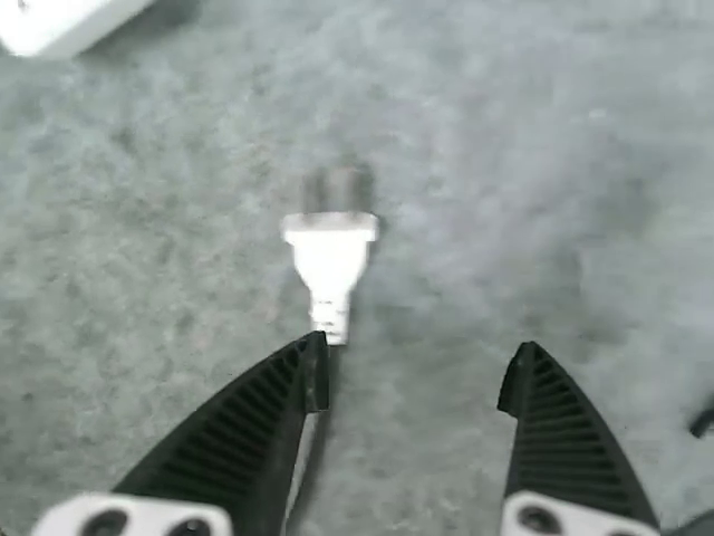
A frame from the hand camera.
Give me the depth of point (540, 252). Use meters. 0.15 m
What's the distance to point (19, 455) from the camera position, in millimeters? 162 mm
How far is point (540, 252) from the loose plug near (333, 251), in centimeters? 6 cm
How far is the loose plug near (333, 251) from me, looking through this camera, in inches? 6 in
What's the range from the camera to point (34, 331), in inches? 6 in
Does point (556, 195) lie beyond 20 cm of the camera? No
